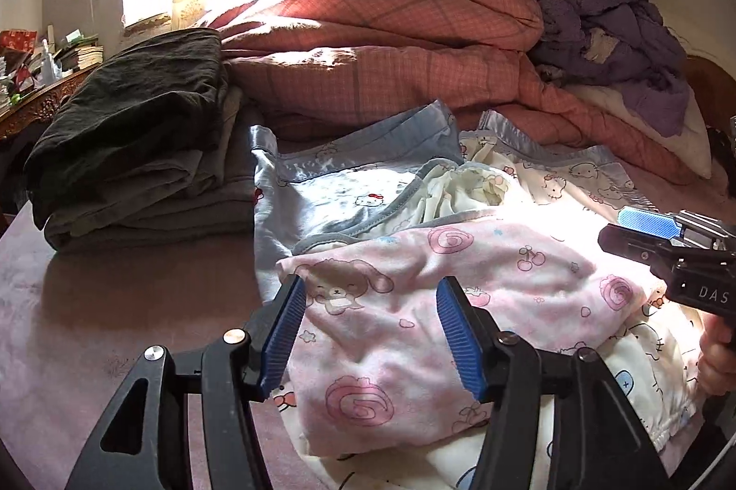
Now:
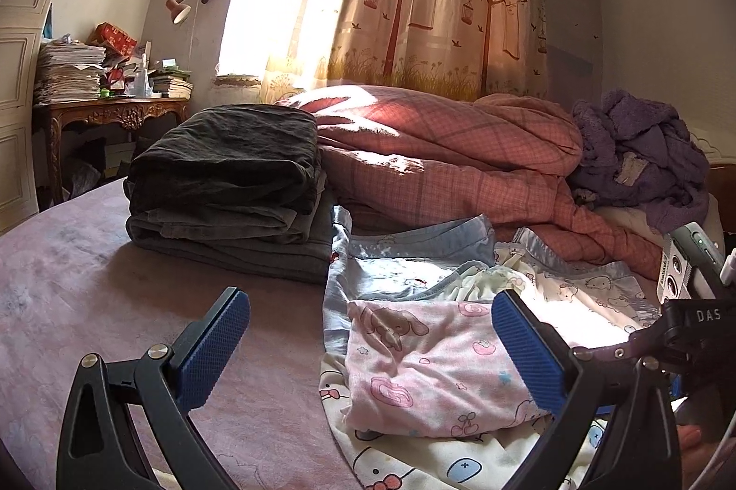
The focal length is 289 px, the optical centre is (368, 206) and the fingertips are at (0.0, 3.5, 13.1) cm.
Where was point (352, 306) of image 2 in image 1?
[278, 272]
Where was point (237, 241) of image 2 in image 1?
[146, 211]
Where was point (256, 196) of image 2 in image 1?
[145, 150]
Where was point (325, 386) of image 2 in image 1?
[279, 389]
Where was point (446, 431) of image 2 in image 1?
[446, 432]
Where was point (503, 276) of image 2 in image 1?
[478, 173]
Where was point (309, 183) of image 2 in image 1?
[208, 110]
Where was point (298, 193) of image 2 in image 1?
[196, 128]
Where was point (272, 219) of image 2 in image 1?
[172, 171]
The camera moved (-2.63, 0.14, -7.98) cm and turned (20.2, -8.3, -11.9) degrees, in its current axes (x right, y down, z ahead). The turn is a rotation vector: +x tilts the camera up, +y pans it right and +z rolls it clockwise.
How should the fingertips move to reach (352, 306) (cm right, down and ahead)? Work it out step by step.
In image 1: (278, 272)
Lens distortion: small
Without the rotation = (278, 272) rotated by (-20.2, 8.3, 11.9) degrees = (289, 369)
Parallax in x = 289 − 352 = -63 px
Pixels from centre = 289 − 368 = -79 px
Depth = (focal length × move right − pixels from centre × move ahead) ÷ parallax = (289 × (-2.63) − (-79) × (-7.98)) ÷ (-63) = (-760.07 − 630.42) ÷ (-63) = -1390.49 ÷ (-63) = 22.1 cm
Right of the camera ≈ -1.3 cm
Down from the camera ≈ 8.0 cm
Offset = (right, down, depth) − fingertips = (-1.3, 8.0, 22.1) − (0.0, 3.5, 13.1) = (-1.3, 4.5, 9.0) cm
If I closed now, would that point be between the fingertips? no
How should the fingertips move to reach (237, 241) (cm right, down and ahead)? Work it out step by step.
In image 1: (146, 211)
Lens distortion: too large to triangulate
Estimated depth ≈ 31.1 cm
Right of the camera ≈ -15.3 cm
Down from the camera ≈ 4.1 cm
Offset = (right, down, depth) − fingertips = (-15.3, 4.1, 31.1) − (0.0, 3.5, 13.1) = (-15.3, 0.6, 18.0) cm
If I closed now, would that point be between the fingertips? no
